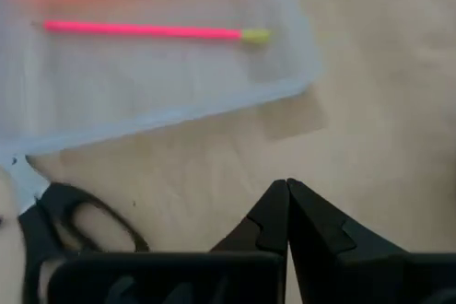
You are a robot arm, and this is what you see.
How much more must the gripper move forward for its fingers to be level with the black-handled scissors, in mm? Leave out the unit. 66
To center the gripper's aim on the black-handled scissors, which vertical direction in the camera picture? down
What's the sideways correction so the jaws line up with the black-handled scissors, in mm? left 144
